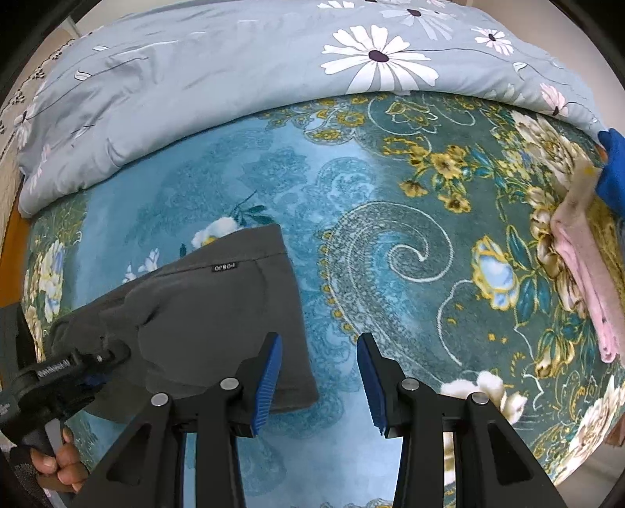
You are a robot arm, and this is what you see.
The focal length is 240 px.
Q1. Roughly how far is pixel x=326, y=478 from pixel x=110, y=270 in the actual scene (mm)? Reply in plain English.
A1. roughly 445 mm

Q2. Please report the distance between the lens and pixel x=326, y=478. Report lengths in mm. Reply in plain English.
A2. The camera is 208 mm from pixel x=326, y=478.

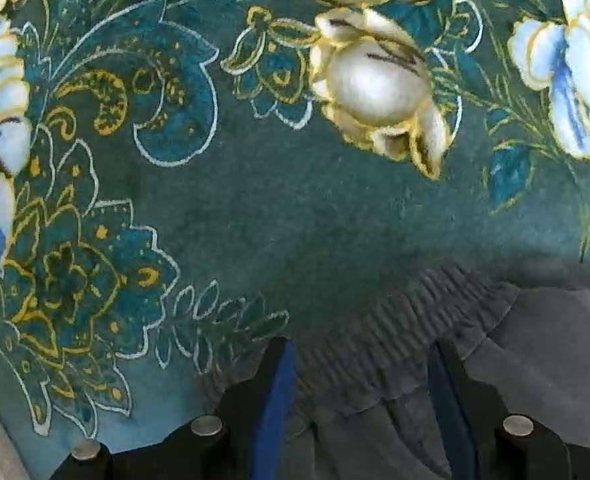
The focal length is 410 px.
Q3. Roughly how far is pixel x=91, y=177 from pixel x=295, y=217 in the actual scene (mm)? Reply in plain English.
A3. roughly 129 mm

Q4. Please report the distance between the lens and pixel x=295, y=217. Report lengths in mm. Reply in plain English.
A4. The camera is 238 mm from pixel x=295, y=217.

